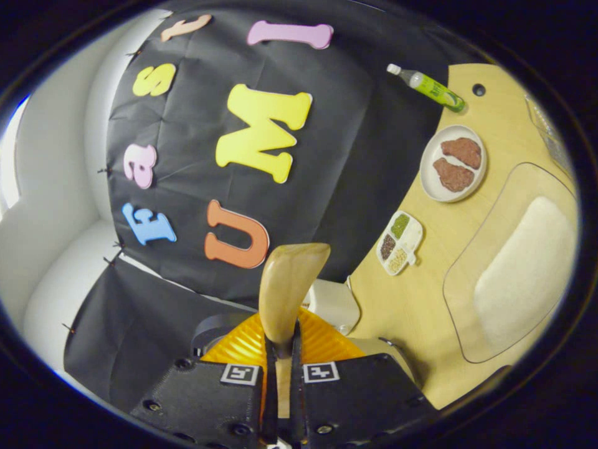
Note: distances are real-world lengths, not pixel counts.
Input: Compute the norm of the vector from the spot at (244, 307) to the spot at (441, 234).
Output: 35.8 inches
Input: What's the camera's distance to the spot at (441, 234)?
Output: 14.6 inches
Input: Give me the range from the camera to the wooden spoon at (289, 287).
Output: 3.5 inches
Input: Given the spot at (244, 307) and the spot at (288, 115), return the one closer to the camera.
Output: the spot at (288, 115)
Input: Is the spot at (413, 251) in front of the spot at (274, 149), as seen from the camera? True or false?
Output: true
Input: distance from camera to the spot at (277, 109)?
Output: 20.6 inches
